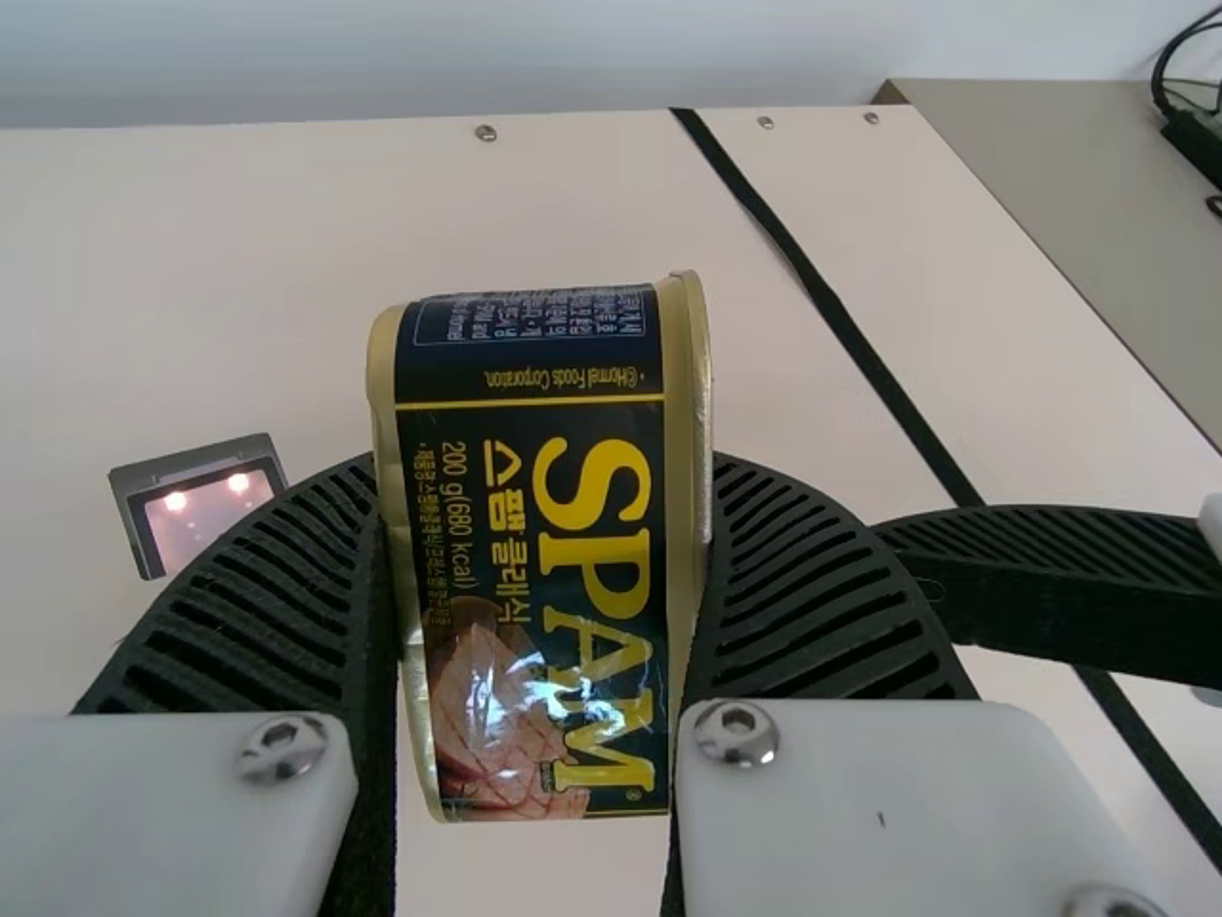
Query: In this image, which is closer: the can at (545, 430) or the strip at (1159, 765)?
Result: can
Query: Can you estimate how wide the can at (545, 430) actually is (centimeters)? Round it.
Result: 5
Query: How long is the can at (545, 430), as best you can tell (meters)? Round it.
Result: 0.08
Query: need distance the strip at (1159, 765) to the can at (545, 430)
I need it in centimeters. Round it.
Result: 46
